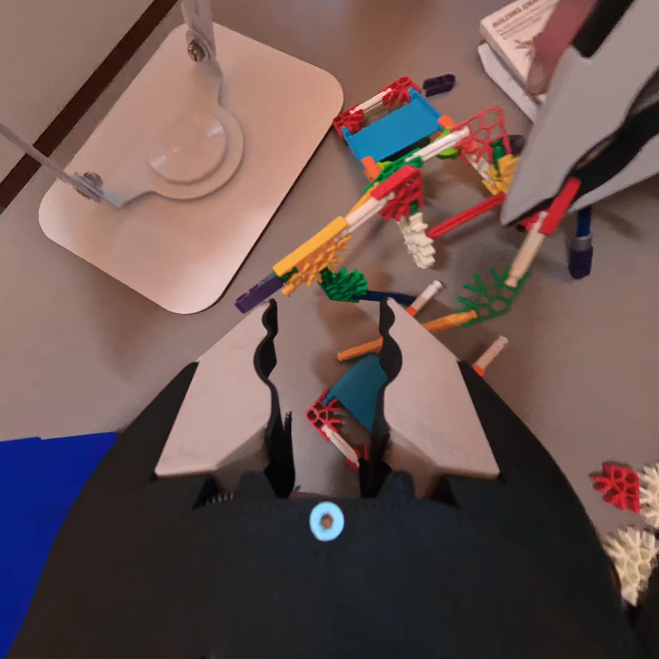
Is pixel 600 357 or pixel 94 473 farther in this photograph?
pixel 600 357

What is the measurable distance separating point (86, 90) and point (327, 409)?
13.22 inches

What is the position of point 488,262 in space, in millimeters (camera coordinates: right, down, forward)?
(113, -47, 196)

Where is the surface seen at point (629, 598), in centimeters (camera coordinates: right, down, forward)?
(16.7, 15.0, 15.4)

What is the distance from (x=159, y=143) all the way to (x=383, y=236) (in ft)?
0.607

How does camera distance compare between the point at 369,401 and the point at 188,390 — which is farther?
the point at 369,401

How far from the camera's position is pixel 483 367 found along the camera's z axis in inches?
6.72

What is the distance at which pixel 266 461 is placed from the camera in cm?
7.4

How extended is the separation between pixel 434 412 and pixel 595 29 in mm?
114

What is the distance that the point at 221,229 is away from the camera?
20.7 centimetres

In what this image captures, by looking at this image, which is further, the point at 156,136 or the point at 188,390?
the point at 156,136

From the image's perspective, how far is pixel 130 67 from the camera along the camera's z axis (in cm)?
23.9

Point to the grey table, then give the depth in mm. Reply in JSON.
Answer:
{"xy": [107, 356], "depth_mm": 198}

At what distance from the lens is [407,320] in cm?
11.2

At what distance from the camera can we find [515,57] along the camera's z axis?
0.202m

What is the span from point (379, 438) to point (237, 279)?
167mm

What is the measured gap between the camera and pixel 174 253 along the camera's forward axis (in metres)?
0.206

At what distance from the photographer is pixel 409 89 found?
19.8 centimetres
